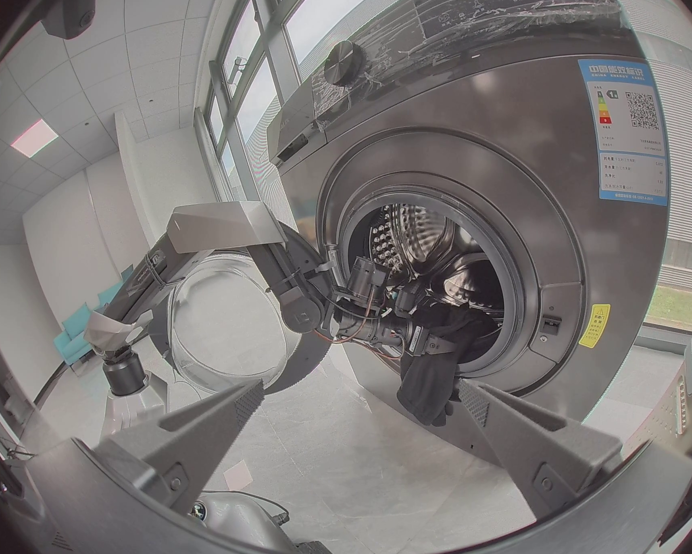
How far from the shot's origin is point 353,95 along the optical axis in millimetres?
204

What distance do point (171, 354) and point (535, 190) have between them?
584 millimetres

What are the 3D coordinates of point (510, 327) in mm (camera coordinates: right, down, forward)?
(197, 61, 205)

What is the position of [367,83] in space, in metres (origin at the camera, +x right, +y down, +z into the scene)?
(0.022, -0.216, 0.181)

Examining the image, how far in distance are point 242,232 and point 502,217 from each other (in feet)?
0.95

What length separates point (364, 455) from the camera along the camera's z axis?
18.94 inches

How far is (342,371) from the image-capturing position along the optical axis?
807 mm

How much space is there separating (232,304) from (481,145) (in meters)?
0.46

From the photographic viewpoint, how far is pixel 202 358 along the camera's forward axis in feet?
1.23

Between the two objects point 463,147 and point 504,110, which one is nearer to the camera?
point 504,110

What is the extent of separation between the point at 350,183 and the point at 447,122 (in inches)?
6.67

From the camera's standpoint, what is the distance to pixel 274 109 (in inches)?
51.71

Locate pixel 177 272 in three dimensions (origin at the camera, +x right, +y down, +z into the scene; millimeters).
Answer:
(-239, -6, 251)

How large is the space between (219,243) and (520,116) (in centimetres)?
33.6

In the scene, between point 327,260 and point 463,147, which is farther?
point 327,260

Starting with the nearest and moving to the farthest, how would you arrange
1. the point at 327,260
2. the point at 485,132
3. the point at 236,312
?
the point at 485,132 < the point at 236,312 < the point at 327,260

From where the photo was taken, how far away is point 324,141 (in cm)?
28.6

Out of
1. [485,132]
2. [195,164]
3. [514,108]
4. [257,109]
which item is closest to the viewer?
[514,108]

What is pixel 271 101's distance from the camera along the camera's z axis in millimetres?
1305

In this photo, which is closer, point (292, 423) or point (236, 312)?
point (236, 312)

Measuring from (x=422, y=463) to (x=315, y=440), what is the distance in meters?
0.34

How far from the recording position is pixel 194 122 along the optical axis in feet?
9.01

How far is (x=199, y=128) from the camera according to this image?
8.988 feet
